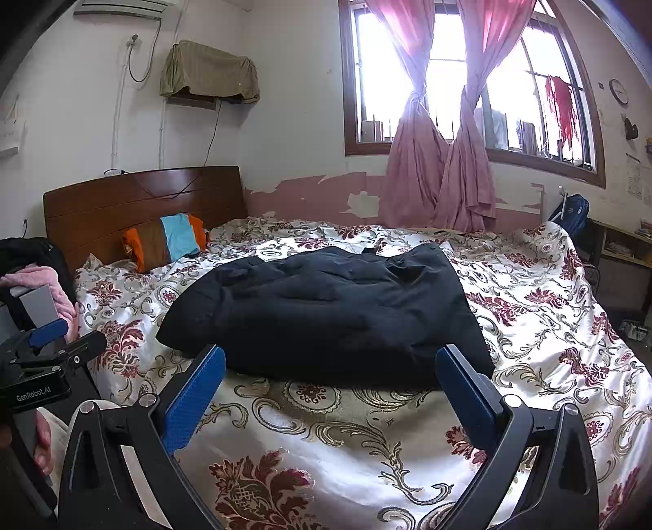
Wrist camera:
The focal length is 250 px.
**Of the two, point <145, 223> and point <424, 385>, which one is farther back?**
point <145, 223>

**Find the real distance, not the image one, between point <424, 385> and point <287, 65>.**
207.0cm

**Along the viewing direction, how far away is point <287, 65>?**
136.4cm

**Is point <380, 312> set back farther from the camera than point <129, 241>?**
nope

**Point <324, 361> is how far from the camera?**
28.7cm

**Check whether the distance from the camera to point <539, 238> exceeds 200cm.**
nope

